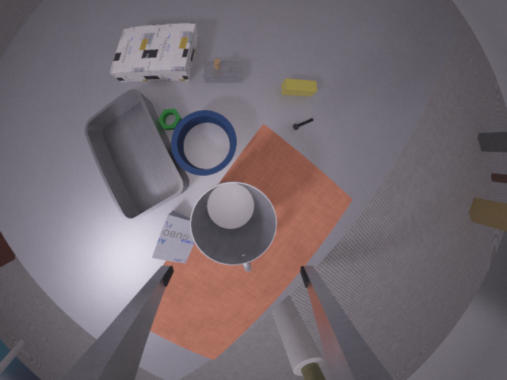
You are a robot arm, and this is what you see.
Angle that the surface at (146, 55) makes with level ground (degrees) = 0
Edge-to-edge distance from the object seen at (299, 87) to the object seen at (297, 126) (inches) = 1.7
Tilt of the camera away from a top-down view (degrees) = 10
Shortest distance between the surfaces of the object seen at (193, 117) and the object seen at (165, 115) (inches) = 0.4
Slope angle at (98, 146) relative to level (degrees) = 90
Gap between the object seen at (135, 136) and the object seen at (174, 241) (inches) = 0.7
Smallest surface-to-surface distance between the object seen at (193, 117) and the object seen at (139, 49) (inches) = 2.8
